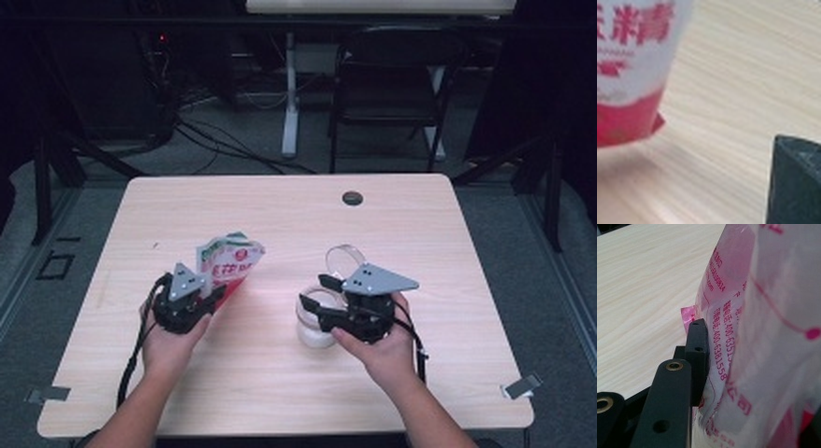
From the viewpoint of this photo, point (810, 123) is 39 cm away.
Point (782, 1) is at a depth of 57 cm.
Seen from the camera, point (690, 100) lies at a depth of 41 cm.
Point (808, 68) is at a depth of 46 cm.
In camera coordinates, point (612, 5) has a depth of 23 cm.
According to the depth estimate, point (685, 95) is 41 cm from the camera.
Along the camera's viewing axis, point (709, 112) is 40 cm out.
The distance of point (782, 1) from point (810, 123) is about 22 cm.
